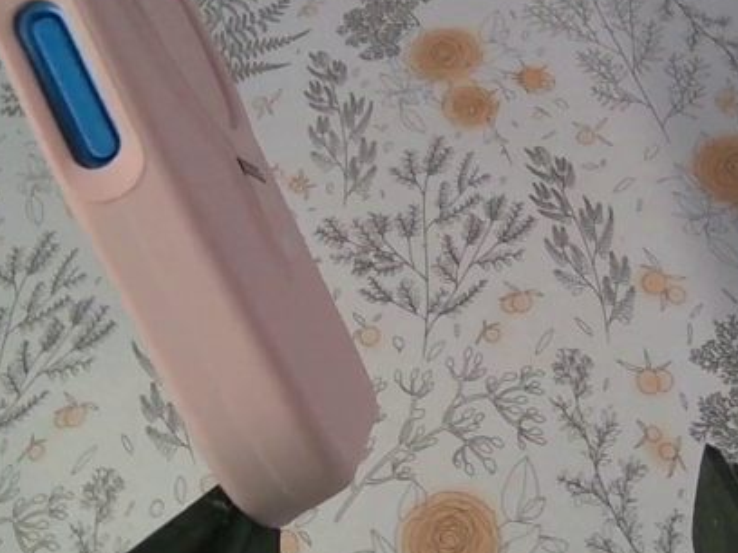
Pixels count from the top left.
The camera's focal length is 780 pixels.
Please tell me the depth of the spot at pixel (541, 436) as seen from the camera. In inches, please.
The camera is 12.4 in from the spot at pixel (541, 436).
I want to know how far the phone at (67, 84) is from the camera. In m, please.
0.086 m from the camera.
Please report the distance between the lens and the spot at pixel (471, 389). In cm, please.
Roughly 33.2 cm.
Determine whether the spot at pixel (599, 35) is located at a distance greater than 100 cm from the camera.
No.
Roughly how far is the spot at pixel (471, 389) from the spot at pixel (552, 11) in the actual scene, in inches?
Just about 9.1 in.
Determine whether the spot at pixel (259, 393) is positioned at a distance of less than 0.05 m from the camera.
No.
